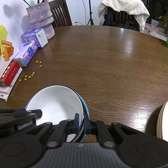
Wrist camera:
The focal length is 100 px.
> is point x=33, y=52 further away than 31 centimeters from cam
yes
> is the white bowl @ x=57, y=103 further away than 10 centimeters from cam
yes
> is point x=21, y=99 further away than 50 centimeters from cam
no
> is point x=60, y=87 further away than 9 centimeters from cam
yes
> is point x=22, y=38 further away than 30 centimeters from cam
yes
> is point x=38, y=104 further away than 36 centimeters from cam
no
